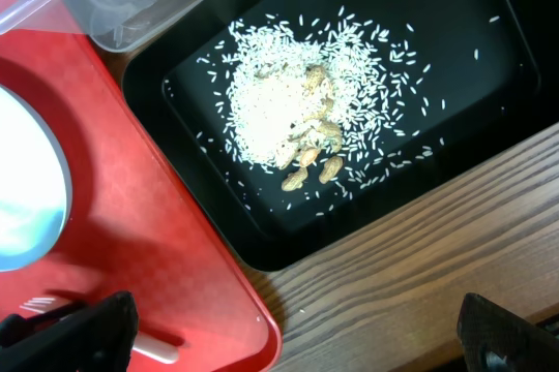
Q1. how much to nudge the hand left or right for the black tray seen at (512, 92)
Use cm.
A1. right by 15.9 cm

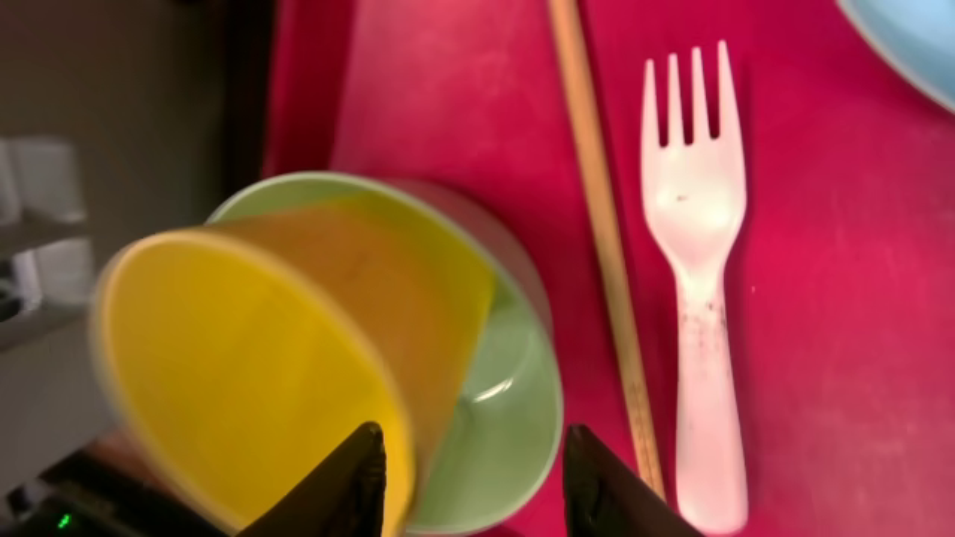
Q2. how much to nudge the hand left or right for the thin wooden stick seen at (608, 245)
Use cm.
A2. right by 3.9 cm

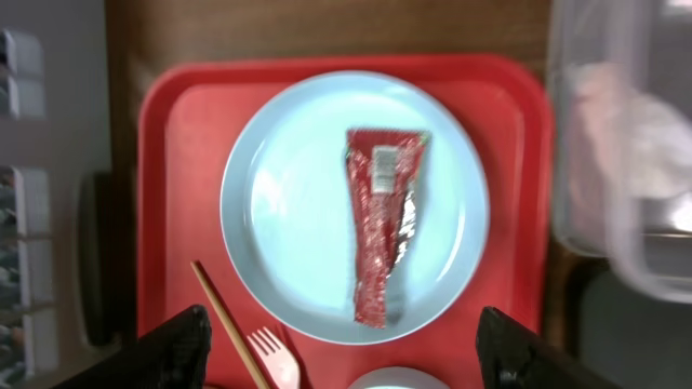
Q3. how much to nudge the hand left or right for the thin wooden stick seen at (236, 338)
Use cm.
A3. left by 8.6 cm

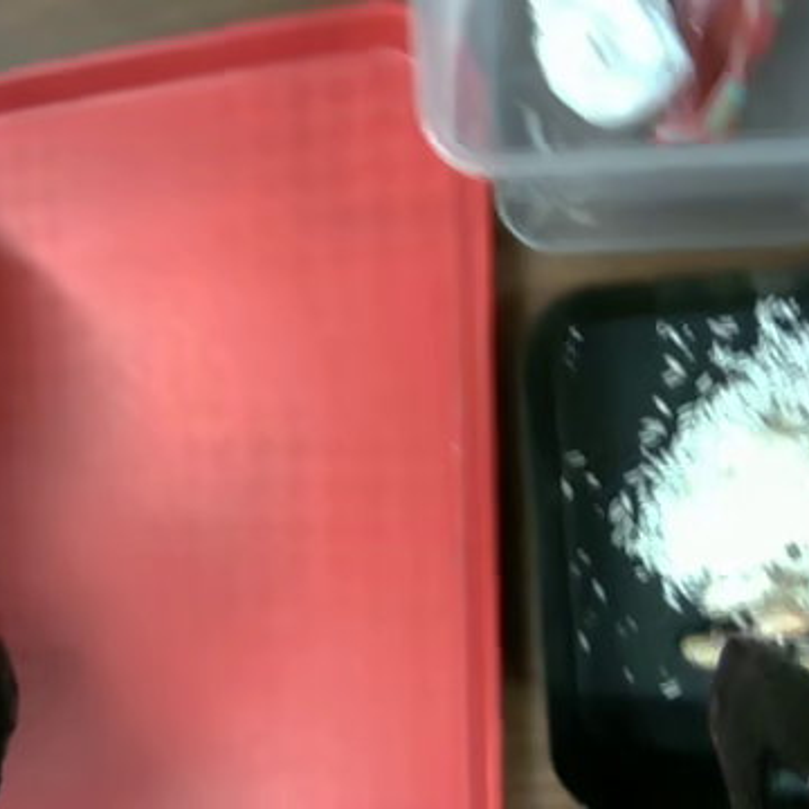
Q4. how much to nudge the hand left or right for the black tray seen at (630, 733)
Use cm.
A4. right by 10.5 cm

